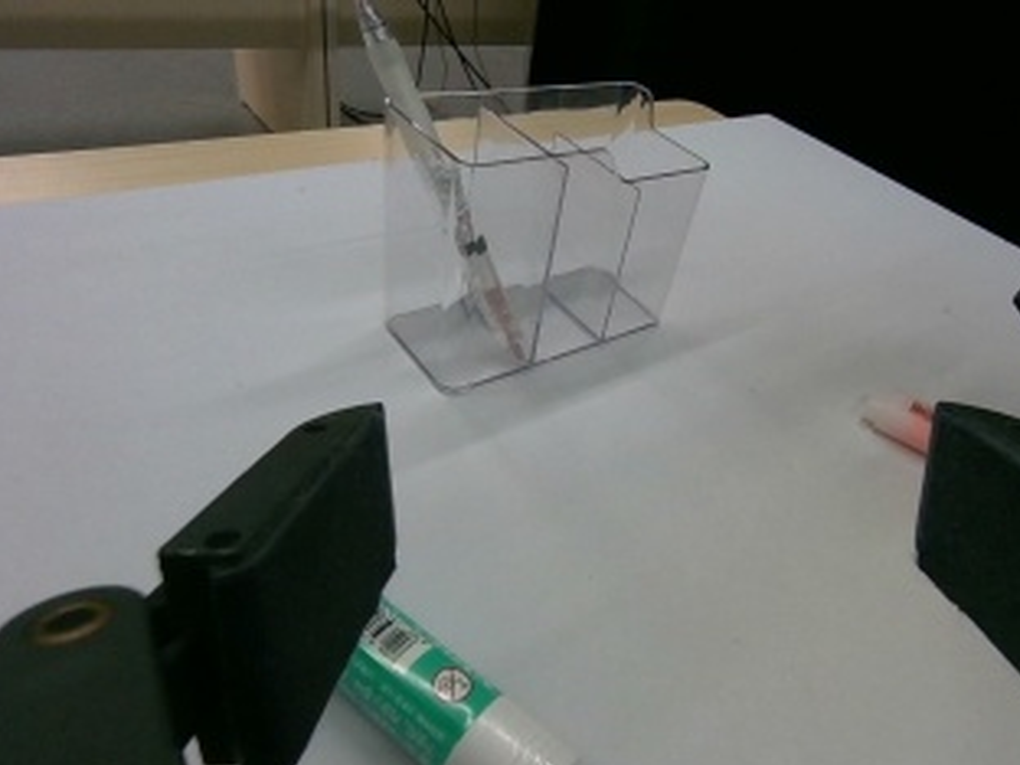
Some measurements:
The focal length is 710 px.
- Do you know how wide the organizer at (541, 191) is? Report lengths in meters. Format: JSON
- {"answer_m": 0.132}
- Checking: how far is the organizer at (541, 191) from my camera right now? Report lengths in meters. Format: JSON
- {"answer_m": 0.252}
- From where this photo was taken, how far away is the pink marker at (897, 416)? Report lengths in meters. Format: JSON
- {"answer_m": 0.323}
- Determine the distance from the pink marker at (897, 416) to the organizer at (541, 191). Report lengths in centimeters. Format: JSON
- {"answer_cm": 19.1}
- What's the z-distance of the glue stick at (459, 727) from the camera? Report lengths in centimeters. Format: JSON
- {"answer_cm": 16.9}
